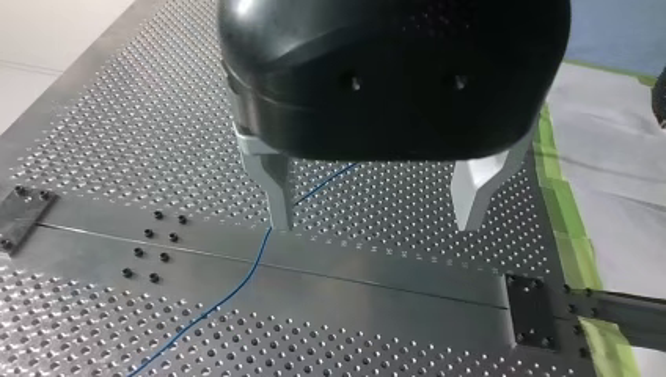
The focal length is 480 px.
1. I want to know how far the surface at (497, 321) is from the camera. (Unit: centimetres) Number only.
56.7
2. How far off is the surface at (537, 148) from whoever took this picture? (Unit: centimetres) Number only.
82.2
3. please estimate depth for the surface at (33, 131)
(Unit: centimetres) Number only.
67.4
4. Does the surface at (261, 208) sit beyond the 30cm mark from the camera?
yes
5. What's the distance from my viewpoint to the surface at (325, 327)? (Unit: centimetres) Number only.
53.1
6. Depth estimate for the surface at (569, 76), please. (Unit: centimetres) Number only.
103.0
